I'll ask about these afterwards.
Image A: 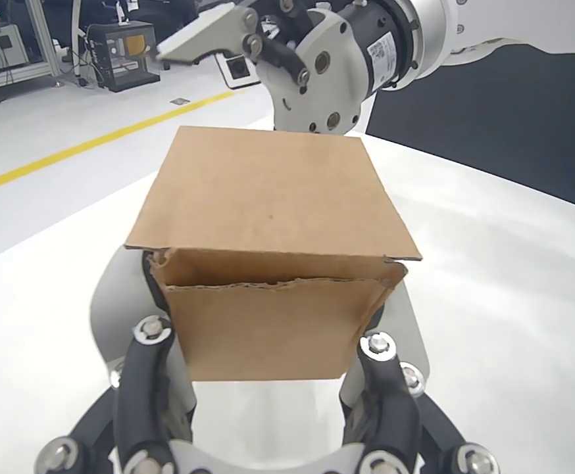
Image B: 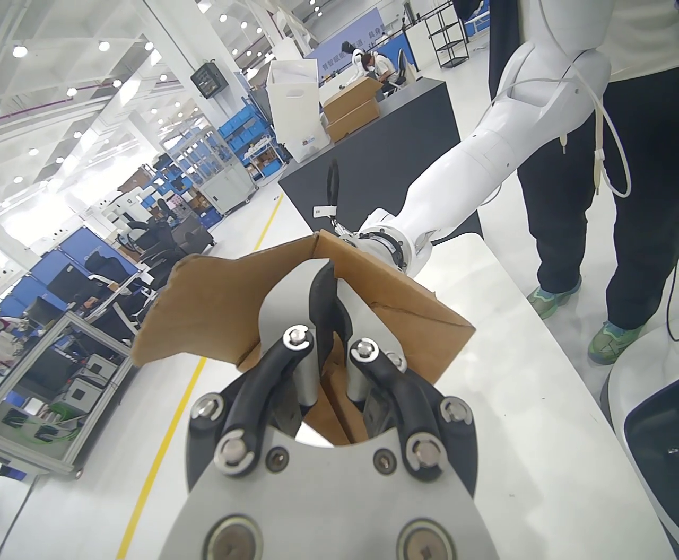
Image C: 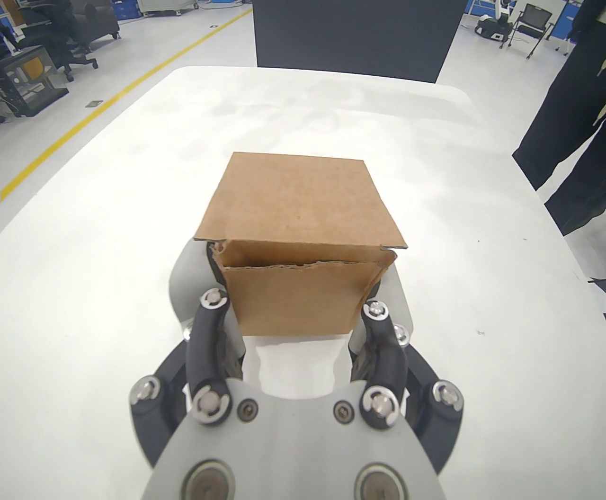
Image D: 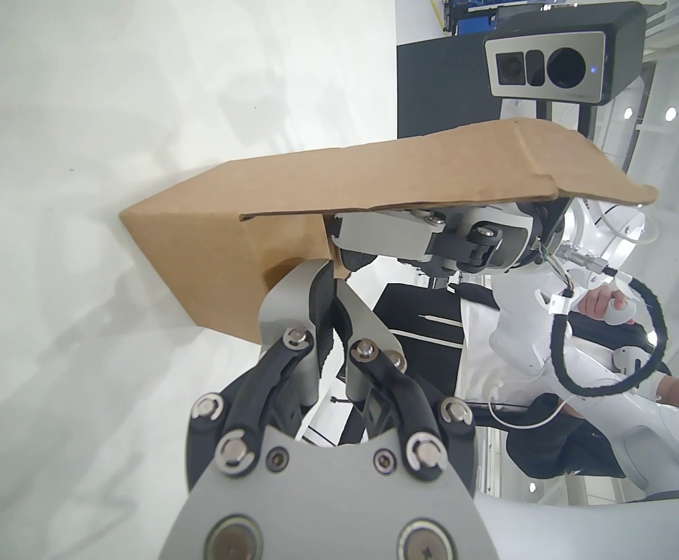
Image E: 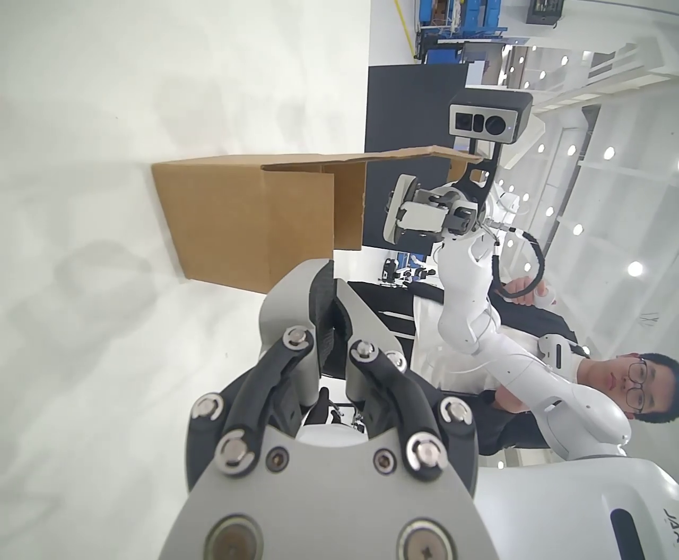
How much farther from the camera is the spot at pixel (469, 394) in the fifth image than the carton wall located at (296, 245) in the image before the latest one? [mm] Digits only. 632
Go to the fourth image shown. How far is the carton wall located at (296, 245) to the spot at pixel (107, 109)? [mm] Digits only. 108
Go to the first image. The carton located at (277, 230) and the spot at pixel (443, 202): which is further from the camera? spot at pixel (443, 202)
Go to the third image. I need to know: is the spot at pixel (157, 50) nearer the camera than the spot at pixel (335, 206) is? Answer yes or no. No.
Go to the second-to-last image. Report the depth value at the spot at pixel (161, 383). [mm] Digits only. 150
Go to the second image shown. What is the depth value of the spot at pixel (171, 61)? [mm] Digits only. 5502
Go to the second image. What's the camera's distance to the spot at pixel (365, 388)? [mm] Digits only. 86
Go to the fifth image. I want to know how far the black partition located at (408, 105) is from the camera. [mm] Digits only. 945
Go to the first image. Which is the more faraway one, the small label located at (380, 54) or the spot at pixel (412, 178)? spot at pixel (412, 178)
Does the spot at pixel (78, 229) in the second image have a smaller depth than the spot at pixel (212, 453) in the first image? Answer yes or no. No.
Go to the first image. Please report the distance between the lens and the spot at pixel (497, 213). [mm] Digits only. 415
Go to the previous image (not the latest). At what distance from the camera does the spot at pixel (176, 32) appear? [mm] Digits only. 125
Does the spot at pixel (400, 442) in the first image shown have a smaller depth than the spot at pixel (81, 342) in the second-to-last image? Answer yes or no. Yes.
